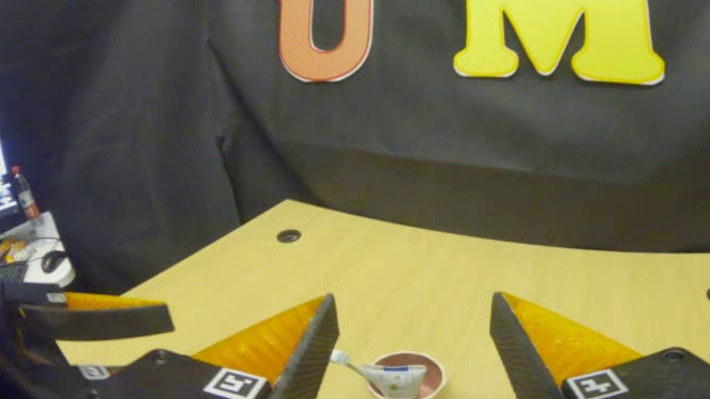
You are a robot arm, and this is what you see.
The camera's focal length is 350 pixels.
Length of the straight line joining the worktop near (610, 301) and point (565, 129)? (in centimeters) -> 32.4 centimeters
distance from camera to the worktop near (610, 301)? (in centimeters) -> 39.9 centimeters
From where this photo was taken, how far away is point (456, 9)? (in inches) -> 19.0 inches
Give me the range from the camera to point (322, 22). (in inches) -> 25.1 inches
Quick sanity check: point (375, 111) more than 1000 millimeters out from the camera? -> no
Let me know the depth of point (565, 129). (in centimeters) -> 45.5 centimeters
